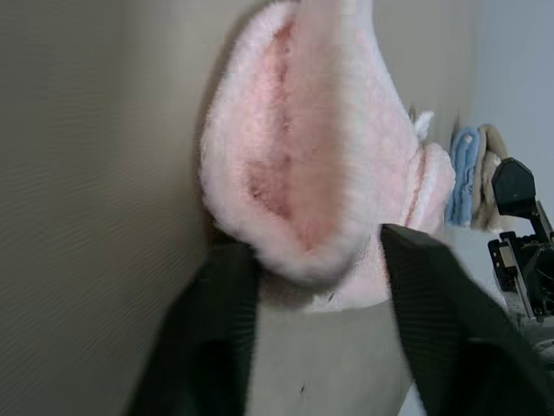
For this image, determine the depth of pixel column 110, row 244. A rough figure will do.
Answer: around 0.07 m
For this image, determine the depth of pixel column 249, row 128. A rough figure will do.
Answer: around 0.10 m
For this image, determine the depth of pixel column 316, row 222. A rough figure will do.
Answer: around 0.09 m
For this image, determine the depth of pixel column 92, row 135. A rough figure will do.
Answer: around 0.07 m
